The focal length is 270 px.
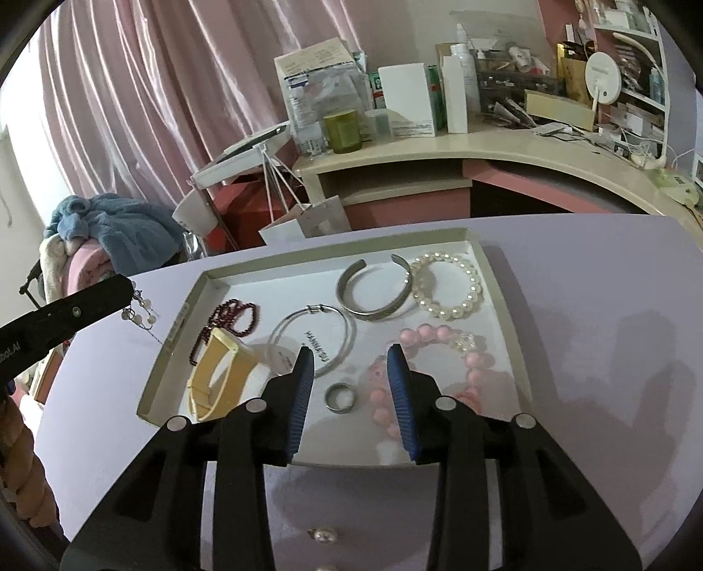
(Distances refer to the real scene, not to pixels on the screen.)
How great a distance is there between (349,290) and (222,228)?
0.531m

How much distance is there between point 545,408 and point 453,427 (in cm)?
12.1

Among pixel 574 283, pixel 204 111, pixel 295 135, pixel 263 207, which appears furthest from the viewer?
pixel 204 111

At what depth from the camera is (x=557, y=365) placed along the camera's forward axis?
0.143m

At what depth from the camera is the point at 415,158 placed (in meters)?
0.507

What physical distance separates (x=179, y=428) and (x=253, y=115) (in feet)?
3.133

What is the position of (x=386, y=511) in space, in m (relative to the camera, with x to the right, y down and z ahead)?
(0.020, 0.129, 0.114)

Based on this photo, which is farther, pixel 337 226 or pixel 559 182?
pixel 337 226

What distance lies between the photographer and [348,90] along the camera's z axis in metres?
0.513

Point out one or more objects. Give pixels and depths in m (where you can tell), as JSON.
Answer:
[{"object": "yellow band", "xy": [218, 377]}, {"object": "pink bead bracelet", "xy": [439, 374]}, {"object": "thin wire bangle", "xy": [312, 338]}, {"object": "silver cuff", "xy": [374, 288], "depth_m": 0.237}, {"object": "cluttered curved desk", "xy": [439, 149], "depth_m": 0.496}, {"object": "shallow tray", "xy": [488, 280], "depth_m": 0.191}]

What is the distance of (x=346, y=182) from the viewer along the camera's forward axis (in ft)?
2.052

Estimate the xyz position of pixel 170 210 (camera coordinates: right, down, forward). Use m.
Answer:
(-0.811, -0.338, 0.987)

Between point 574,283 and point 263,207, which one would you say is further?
point 263,207

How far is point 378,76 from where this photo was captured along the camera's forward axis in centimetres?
49.2

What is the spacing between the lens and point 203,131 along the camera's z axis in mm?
751

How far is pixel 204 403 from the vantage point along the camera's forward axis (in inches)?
6.95

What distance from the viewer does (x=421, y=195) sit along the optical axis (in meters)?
0.594

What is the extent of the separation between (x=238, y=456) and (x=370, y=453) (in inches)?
4.42
